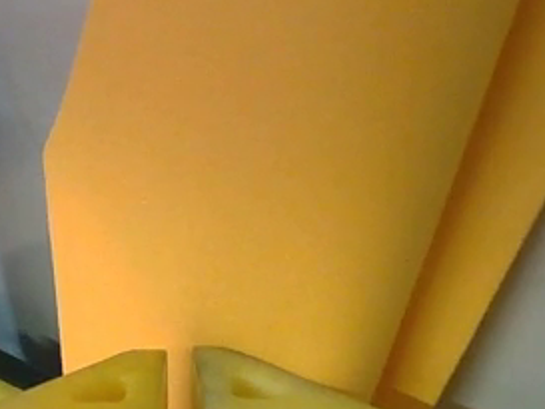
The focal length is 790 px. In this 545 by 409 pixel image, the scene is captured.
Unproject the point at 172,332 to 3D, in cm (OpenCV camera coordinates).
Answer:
(-1.2, 1.5, 9.4)

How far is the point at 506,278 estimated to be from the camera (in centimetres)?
8.2

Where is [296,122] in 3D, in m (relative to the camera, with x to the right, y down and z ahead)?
(0.002, -0.008, 0.077)

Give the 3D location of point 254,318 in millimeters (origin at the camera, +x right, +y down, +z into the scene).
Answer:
(-2, 12, 87)

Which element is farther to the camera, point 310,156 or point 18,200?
point 18,200

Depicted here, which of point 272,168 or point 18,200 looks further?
point 18,200

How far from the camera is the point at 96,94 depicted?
92 millimetres

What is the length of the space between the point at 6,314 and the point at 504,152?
144 mm

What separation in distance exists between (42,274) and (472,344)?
102mm

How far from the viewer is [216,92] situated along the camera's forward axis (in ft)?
0.266

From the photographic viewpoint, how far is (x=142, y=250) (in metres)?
0.094

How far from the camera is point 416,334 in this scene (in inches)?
3.33

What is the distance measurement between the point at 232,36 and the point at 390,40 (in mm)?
16

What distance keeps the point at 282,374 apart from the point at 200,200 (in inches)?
0.79

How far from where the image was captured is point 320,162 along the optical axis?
7.7 centimetres

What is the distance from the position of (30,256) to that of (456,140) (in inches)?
4.54

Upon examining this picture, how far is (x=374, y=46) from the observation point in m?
0.071

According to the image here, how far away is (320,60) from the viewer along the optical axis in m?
0.074

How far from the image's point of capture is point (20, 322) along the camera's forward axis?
181mm
